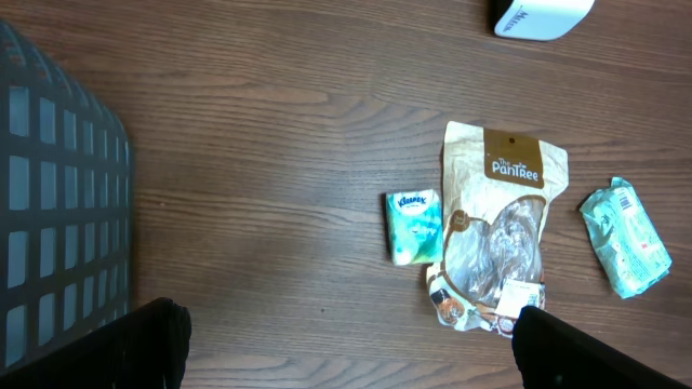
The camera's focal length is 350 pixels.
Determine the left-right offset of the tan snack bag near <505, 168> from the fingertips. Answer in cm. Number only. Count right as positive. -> +17.1
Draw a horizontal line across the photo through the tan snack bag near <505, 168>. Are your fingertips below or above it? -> below
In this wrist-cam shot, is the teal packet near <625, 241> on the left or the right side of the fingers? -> right
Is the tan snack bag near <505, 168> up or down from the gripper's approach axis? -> down
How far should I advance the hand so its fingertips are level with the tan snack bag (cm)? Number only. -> 28.7
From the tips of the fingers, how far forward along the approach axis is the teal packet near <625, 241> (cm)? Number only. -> 26.3
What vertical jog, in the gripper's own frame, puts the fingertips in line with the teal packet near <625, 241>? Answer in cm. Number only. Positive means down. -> +15.0
